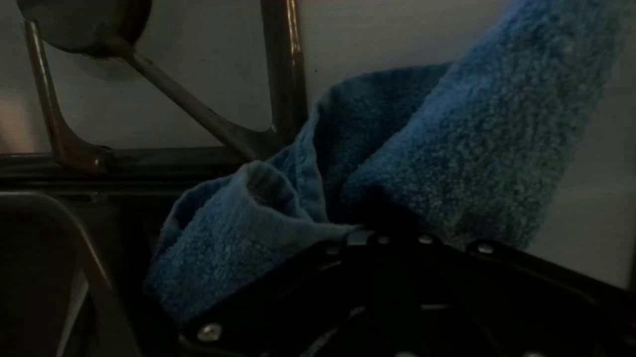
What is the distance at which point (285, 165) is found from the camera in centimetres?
15.4

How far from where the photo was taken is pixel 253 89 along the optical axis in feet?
0.64

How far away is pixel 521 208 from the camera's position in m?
0.13

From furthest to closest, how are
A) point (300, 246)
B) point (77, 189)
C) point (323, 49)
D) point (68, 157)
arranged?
point (77, 189) > point (68, 157) > point (323, 49) > point (300, 246)

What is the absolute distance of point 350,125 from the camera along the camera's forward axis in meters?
0.16

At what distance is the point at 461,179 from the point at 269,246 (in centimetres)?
7.1

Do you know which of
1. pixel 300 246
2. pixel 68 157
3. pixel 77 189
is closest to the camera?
pixel 300 246

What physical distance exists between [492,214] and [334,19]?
0.11 metres

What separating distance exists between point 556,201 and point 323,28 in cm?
12.9

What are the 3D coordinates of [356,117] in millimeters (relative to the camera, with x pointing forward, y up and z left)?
(158, 27, -16)

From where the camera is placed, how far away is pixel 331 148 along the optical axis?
0.520ft

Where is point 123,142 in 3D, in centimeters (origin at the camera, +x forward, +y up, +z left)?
(23.3, 2.4, 12.6)

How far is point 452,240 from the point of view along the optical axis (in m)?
0.14

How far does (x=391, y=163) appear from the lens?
13.4 centimetres

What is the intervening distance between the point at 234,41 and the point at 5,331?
0.26 m

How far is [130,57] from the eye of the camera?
17.9 cm

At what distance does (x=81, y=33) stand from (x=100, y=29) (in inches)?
0.65

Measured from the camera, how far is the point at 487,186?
12.9cm

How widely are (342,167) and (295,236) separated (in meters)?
0.04

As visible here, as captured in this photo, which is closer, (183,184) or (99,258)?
(99,258)

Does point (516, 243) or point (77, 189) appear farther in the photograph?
point (77, 189)

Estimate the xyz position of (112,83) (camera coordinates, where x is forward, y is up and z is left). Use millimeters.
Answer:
(226, 60, 129)

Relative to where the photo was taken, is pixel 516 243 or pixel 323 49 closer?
pixel 516 243
